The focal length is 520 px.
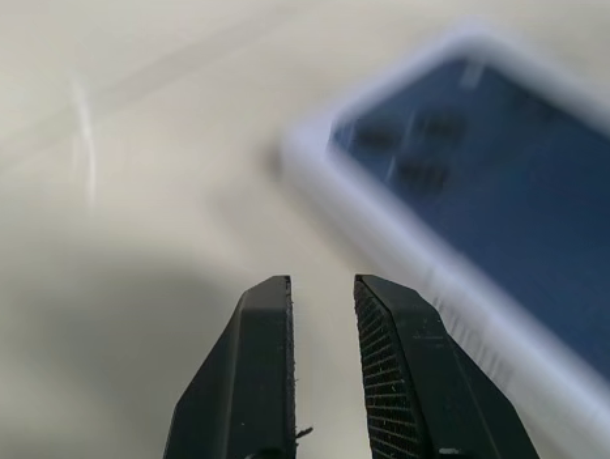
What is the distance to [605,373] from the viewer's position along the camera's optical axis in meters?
0.120

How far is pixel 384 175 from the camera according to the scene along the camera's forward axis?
0.160 meters

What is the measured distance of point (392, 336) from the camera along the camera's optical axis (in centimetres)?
7.2

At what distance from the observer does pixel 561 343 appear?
0.402ft

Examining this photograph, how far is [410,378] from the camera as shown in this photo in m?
0.066

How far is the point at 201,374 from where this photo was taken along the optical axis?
0.068 meters

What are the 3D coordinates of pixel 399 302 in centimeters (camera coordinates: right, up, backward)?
(1.4, -1.1, -8.0)

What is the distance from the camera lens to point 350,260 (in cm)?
15.1

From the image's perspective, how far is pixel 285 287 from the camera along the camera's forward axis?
0.301 ft

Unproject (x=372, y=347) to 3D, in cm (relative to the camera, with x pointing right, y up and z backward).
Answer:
(1.1, -1.9, -8.1)

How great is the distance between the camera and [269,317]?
0.078m
